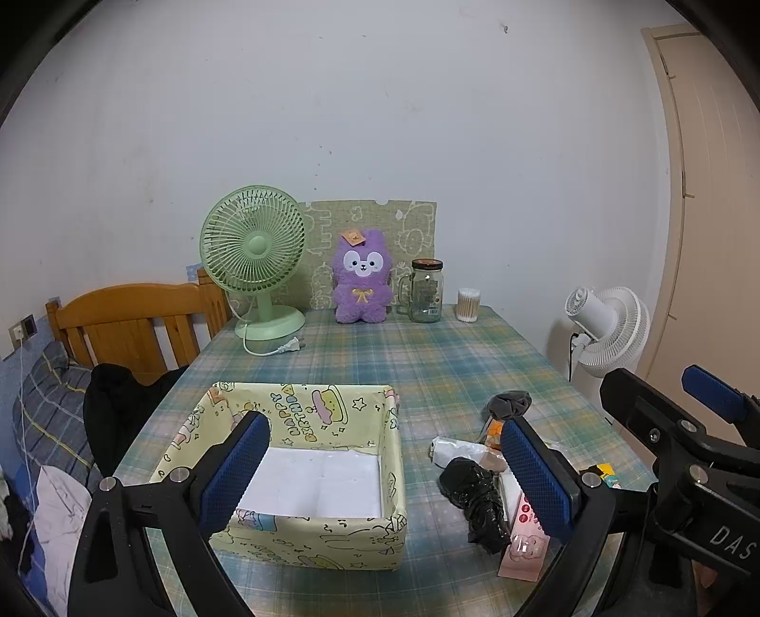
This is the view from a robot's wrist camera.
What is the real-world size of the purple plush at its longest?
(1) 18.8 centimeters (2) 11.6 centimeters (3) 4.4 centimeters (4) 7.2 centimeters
(1) 18.8 centimeters
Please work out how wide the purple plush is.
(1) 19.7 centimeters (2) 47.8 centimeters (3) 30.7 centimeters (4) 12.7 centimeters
(4) 12.7 centimeters
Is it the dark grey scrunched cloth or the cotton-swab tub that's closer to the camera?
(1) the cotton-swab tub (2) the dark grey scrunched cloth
(2) the dark grey scrunched cloth
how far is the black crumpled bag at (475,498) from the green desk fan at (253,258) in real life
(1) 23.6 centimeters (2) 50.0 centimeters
(2) 50.0 centimeters
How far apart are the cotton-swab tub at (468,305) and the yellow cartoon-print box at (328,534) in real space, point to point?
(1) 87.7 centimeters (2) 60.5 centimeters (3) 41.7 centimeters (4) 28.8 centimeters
(2) 60.5 centimeters
